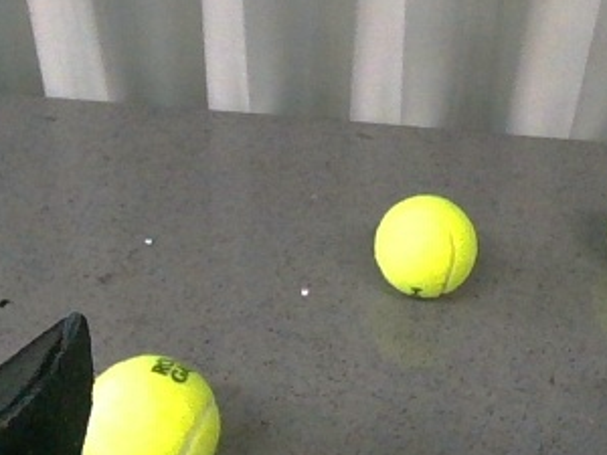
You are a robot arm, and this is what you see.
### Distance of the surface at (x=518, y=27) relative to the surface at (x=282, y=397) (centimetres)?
The direct distance between the surface at (x=282, y=397) and the surface at (x=518, y=27) works out to 40.1 cm.

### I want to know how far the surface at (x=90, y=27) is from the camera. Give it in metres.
Along the camera's viewing axis, the surface at (x=90, y=27) is 0.718 m out.

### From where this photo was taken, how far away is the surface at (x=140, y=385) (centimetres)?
The surface at (x=140, y=385) has a depth from the camera of 38.7 cm.

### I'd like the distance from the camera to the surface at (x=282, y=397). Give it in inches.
The depth of the surface at (x=282, y=397) is 18.2 in.

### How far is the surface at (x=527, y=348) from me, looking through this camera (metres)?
From where the picture was taken, the surface at (x=527, y=348) is about 0.500 m away.

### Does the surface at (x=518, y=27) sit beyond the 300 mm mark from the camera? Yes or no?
Yes

